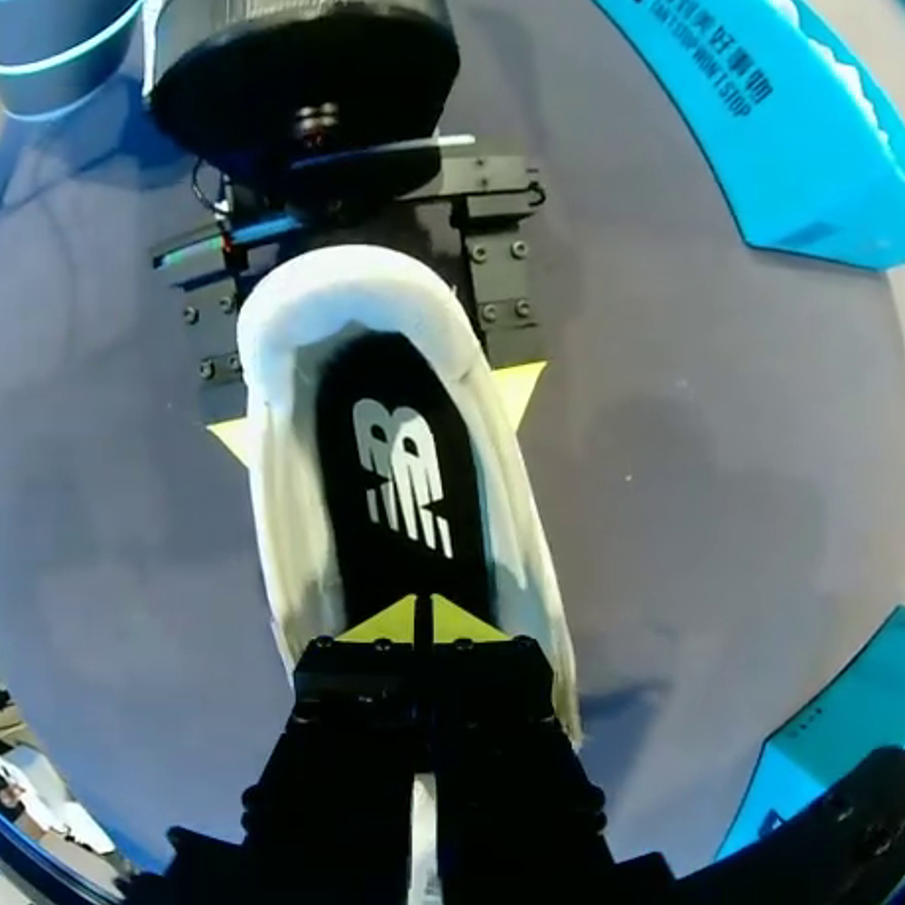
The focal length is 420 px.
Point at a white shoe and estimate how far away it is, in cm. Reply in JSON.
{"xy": [391, 493], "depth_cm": 14.9}
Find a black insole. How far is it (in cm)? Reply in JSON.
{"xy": [395, 448], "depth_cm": 14.8}
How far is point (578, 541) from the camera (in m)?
0.189
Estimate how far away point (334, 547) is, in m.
0.146
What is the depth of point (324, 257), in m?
0.068
